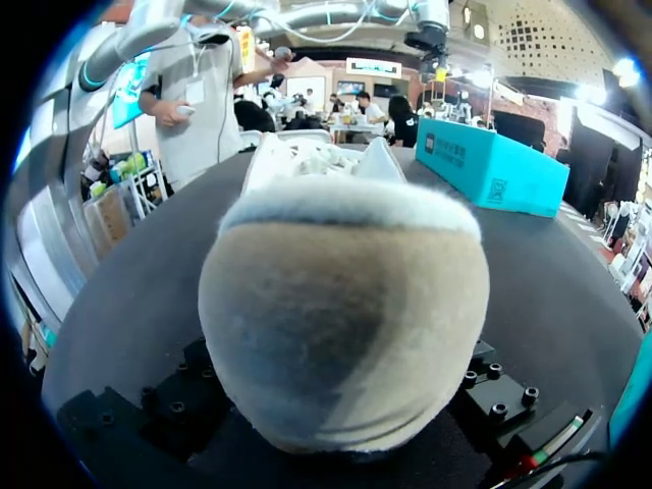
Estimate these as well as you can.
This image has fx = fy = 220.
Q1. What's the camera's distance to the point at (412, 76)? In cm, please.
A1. Roughly 351.6 cm.

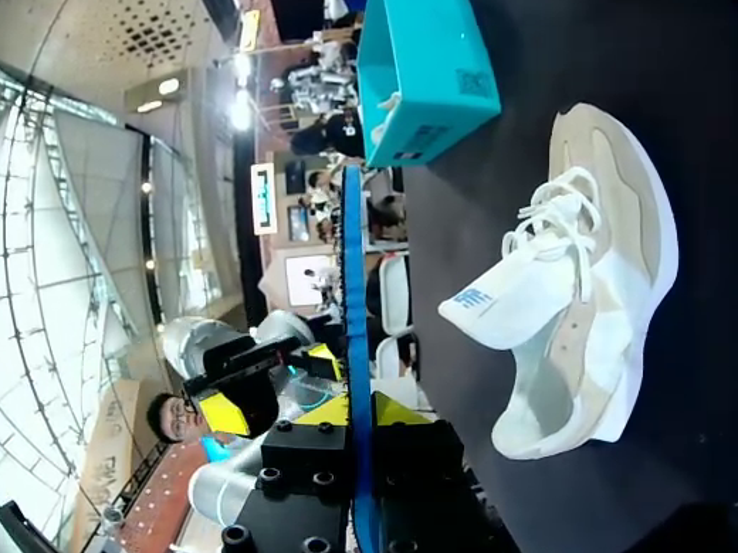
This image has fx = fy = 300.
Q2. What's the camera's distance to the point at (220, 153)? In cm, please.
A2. Roughly 564.0 cm.

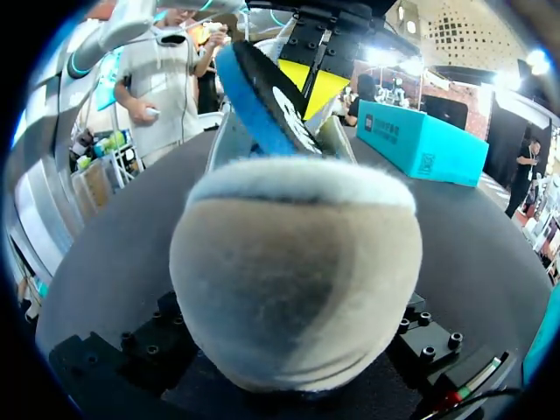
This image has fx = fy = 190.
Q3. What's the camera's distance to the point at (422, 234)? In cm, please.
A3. Roughly 18.8 cm.

